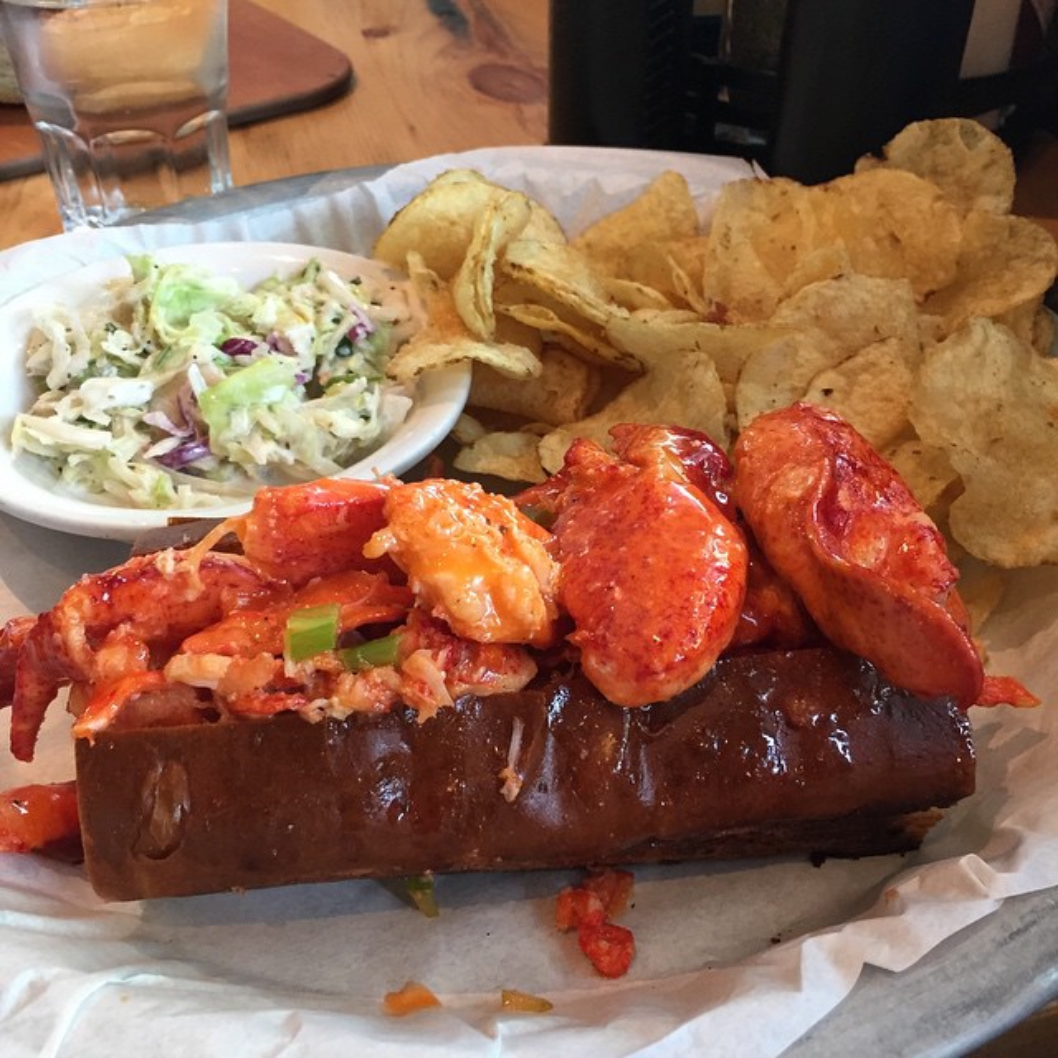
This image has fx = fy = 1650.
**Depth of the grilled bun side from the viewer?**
Around 26.9 cm.

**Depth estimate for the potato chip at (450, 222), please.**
Around 38.6 cm.

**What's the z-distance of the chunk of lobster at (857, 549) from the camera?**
Around 27.1 cm.

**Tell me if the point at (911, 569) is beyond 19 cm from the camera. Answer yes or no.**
Yes.

